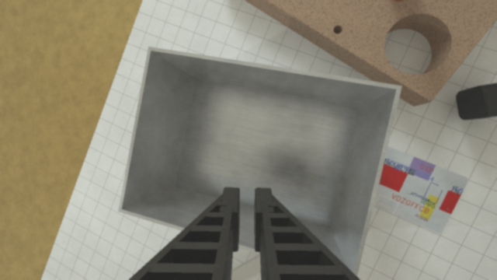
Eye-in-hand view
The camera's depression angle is 80°.
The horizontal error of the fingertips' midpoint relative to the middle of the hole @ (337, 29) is 0.136 m.
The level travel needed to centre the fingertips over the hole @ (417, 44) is 0.159 m.
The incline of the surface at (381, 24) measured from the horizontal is 0°.
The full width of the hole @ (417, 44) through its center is 0.048 m.
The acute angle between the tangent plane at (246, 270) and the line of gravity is 89°.
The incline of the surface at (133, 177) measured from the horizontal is 90°.
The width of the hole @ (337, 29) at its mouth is 0.007 m.
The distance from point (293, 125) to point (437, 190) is 0.137 m.
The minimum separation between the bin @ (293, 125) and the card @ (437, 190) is 0.005 m.
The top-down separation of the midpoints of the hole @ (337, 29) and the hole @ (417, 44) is 0.062 m.
